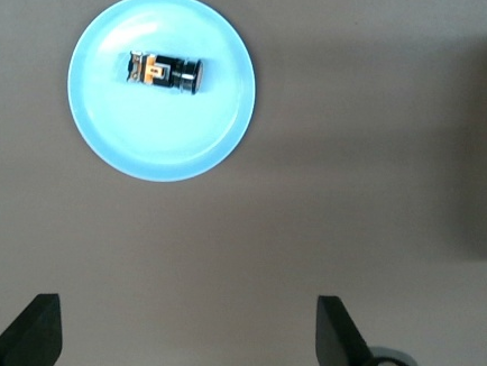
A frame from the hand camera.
### How far left/right, up/down and in/out from the fingertips is the light blue plate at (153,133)? No need to be exact. Use a full sentence.
The TCP reaches the light blue plate after a tool-frame translation of 0.06 m left, 0.06 m up and 0.30 m forward.

